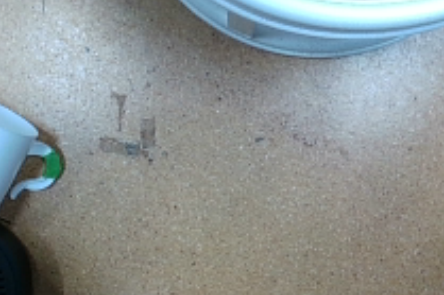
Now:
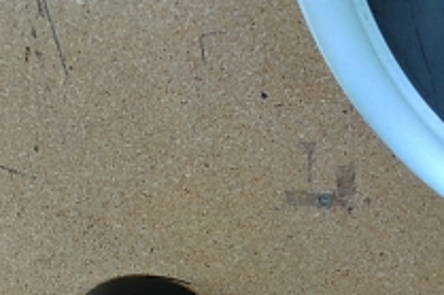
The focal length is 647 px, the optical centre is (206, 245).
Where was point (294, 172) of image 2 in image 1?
[107, 121]
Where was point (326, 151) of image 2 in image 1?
[133, 105]
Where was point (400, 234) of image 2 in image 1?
[190, 189]
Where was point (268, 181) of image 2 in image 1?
[86, 126]
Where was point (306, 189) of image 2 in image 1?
[117, 138]
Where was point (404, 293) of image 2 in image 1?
[193, 250]
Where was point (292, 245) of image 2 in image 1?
[102, 191]
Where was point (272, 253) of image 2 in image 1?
[85, 198]
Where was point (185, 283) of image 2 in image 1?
[6, 222]
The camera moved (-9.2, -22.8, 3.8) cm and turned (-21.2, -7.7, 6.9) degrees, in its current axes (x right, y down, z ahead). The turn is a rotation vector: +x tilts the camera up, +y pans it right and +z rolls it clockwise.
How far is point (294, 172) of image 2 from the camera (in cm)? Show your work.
Match in image 1: (107, 121)
Lens distortion: small
Without the rotation = (107, 121) rotated by (21.2, 7.7, -6.9) degrees = (155, -145)
Disparity in y = -145 − 172 = -317 px
Pixels from centre = -145 − 245 = -390 px
Depth = (focal length × move down − pixels from centre × move ahead) ÷ disparity = (647 × (-22.8) − (-390) × 3.8) ÷ (-317) = (-14751.6 − (-1482)) ÷ (-317) = -13269.6 ÷ (-317) = 41.9 cm
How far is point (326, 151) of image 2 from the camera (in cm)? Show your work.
Match in image 1: (133, 105)
Lens distortion: small
Without the rotation = (133, 105) rotated by (21.2, 7.7, -6.9) degrees = (181, -172)
Disparity in y = -172 − 151 = -323 px
Pixels from centre = -172 − 245 = -417 px
Depth = (focal length × move down − pixels from centre × move ahead) ÷ disparity = (647 × (-22.8) − (-417) × 3.8) ÷ (-323) = (-14751.6 − (-1584.6)) ÷ (-323) = -13167 ÷ (-323) = 40.8 cm
